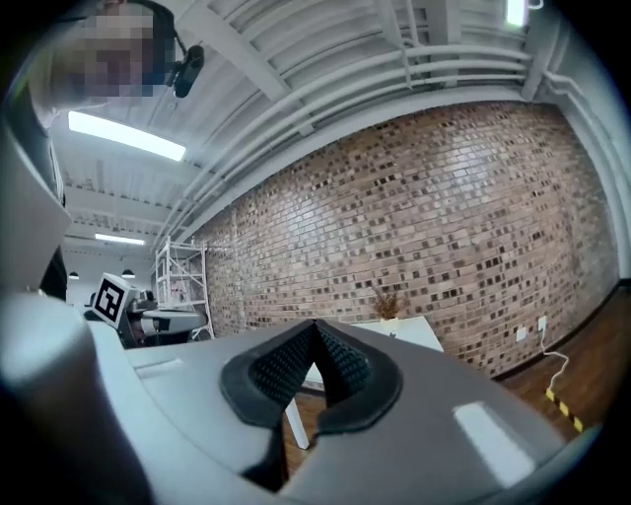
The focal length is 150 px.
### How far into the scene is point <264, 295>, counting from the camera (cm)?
I'd estimate 146.0 centimeters.

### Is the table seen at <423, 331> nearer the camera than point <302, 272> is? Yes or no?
yes

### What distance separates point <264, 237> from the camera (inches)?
I'd say 60.3 inches.

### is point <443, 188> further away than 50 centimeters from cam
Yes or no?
yes

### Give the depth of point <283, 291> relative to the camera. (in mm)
About 1357 millimeters from the camera.

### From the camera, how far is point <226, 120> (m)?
Maybe 1.236 meters.

